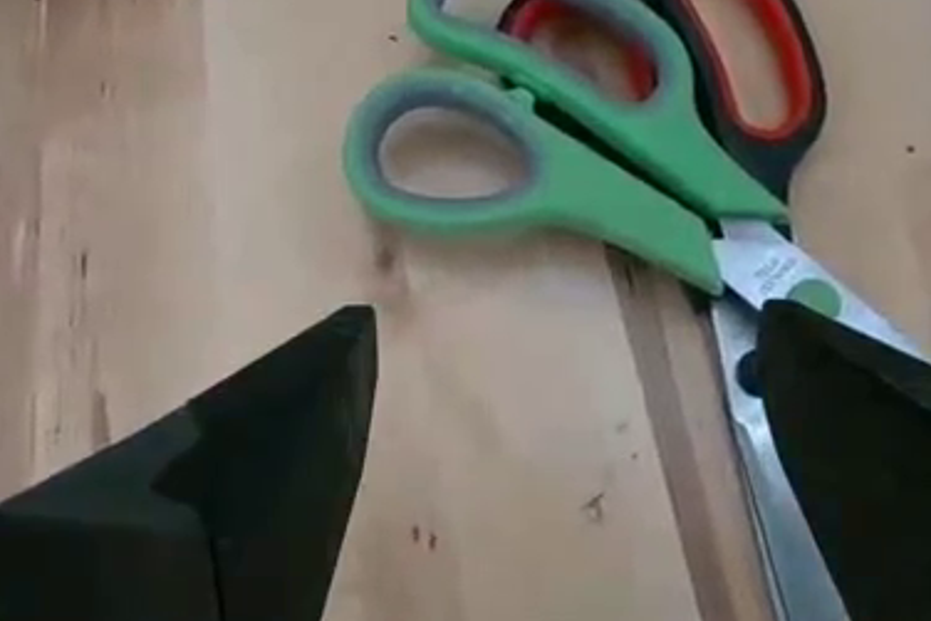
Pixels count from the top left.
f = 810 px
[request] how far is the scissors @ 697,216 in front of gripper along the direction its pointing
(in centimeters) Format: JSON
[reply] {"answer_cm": 6.7}
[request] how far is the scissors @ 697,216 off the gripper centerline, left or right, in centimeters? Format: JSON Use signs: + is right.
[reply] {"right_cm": 3.4}
